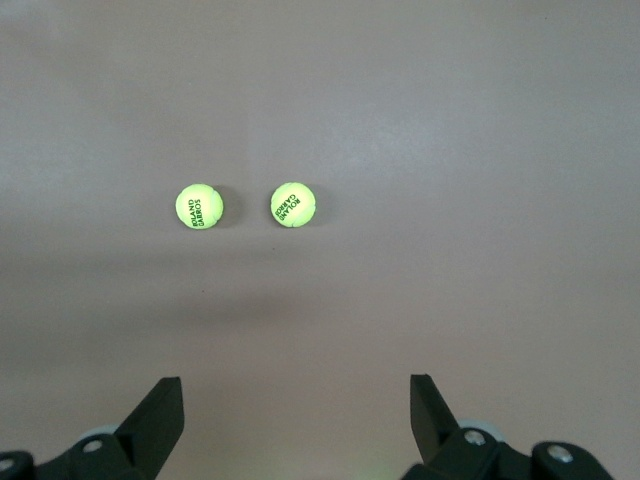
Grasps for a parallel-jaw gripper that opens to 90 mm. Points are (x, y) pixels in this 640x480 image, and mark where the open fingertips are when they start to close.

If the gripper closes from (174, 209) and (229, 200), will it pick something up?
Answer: Yes

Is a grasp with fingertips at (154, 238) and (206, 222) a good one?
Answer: No

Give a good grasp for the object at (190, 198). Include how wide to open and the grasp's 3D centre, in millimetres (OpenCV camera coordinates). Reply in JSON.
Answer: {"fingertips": [[195, 178], [208, 233]], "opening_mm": 87, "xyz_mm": [-184, -54, 591]}

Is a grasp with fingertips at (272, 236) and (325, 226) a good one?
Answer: No

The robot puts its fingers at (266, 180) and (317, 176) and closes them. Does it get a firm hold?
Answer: No

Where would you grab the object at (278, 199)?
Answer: [[273, 184], [312, 225]]

